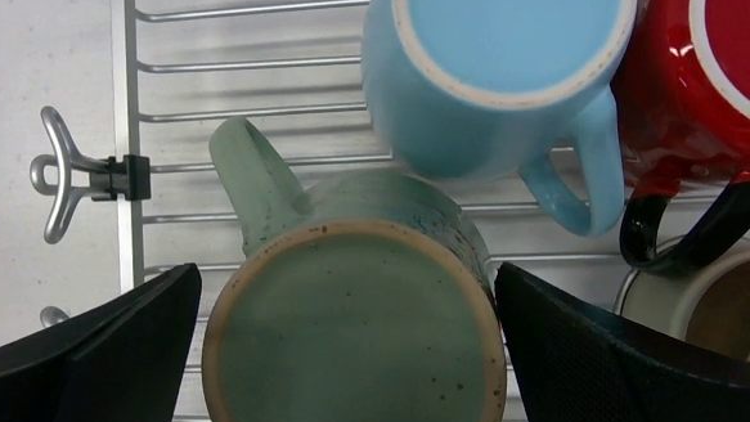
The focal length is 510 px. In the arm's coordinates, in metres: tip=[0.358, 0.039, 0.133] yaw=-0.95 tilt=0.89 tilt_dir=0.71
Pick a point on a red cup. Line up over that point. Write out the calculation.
Red cup: at (682, 77)
Going straight down, the gripper lands at: (343, 261)
Offset right in the image ≈ 0.091 m
Offset up in the image ≈ 0.050 m
Image right, in the arm's axes = (cos(yaw), sin(yaw)) = (cos(-0.95), sin(-0.95)) = (0.582, -0.813)
Image up, in the arm's axes = (-sin(yaw), cos(yaw)) = (0.813, 0.582)
Move = offset right × image right + offset up × image up = 0.091 × (0.582, -0.813) + 0.050 × (0.813, 0.582) = (0.094, -0.045) m
New position = tip + move = (0.358, 0.039) + (0.094, -0.045) = (0.452, -0.006) m
Distance to move = √(0.094² + (-0.045)²) = 0.104 m
Already lined up (within 0.02 m)? 0.104 ≥ 0.02, so no
